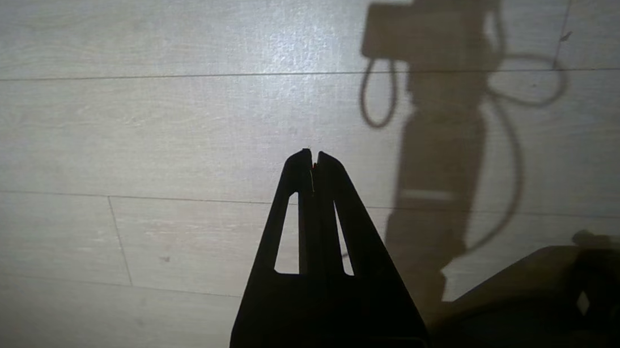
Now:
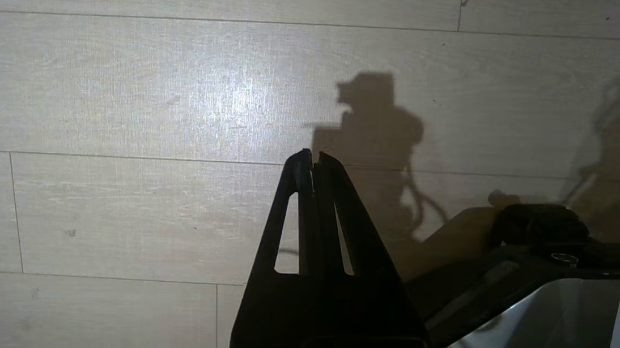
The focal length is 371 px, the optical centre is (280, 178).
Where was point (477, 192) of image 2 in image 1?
[559, 232]
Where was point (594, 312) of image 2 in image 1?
out of view
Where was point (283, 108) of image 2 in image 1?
[351, 156]
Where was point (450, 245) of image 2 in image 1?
[523, 278]
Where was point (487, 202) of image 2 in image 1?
[570, 241]
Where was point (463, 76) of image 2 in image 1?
[554, 117]
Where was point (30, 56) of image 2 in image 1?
[112, 116]
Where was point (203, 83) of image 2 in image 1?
[270, 135]
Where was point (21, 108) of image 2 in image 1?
[112, 161]
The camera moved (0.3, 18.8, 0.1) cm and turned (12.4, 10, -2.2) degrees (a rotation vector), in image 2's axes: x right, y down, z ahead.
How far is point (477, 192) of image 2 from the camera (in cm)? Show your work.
Match in image 1: (559, 232)
Lens distortion: small
Corrected for the turn = (559, 232) rotated by (-12.4, -10, 2.2) degrees = (477, 317)
Shift in y = 317 - 192 = 125 px
Pixels from centre = 317 - 178 = 139 px
Depth = (focal length * move down - pixels from centre * move ahead) / shift = (371 * 18.8 - 139 * 0.1) / 125 = (6974.8 - 13.9) / 125 = 6960.9 / 125 = 55.7 cm
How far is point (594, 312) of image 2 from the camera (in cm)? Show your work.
Match in image 1: out of view, so can't triangulate
Depth ~ 31.9 cm
